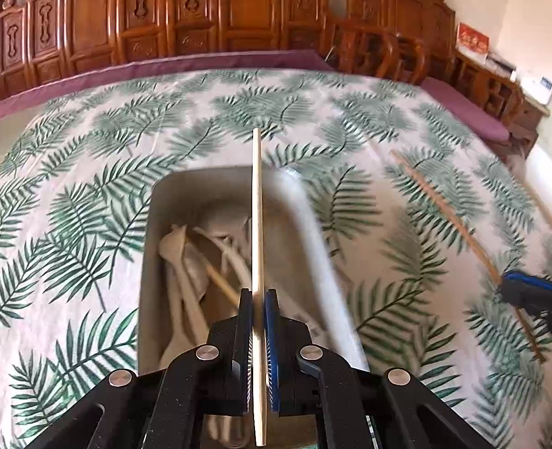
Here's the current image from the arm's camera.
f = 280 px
[INFO] the spot at pixel (x=199, y=337) distance from viewpoint (millimetres): 177
[INFO] the spot at pixel (x=408, y=296) distance from viewpoint (millimetres): 230
[INFO] distance the spot at pixel (x=71, y=63) to the spot at pixel (x=199, y=337) (millimetres): 1358
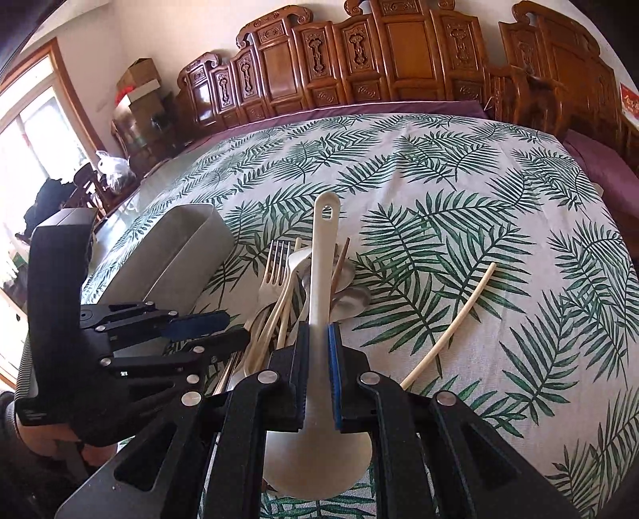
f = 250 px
[INFO] the spot at pixel (x=354, y=126) distance from viewpoint (millimetres): 454
[INFO] the spot at pixel (x=148, y=218) distance from viewpoint (millimetres): 470
[INFO] distance the spot at pixel (x=148, y=218) to the spot at pixel (x=354, y=126) (millimetres): 509
